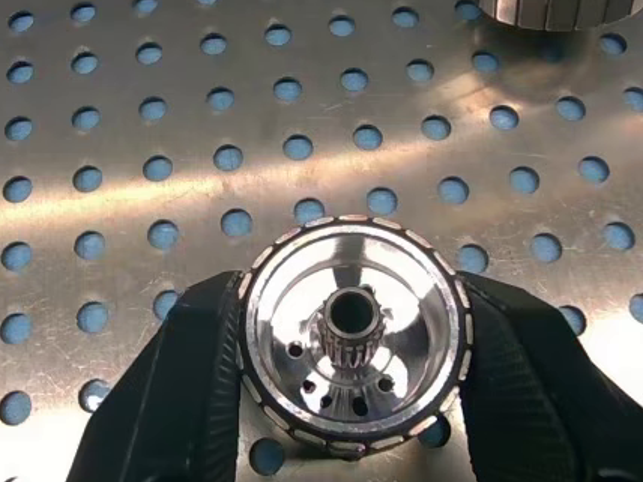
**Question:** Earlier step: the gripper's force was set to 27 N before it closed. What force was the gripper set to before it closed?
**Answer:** 27 N

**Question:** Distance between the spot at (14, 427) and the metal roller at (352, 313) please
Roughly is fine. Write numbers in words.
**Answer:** seventy-eight millimetres

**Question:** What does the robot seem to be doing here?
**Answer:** Gripping a round metal part

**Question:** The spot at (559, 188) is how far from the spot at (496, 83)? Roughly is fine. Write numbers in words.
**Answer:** thirty-three millimetres

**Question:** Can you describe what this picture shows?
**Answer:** Two dark gripper fingers are on either side of a shiny round metal part with a hollow toothed shaft, above a metal surface full of holes, with part of another metal object at the top edge.

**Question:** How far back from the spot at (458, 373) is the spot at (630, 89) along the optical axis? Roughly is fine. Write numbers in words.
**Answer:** sixty-nine millimetres

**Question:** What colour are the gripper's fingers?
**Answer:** Black

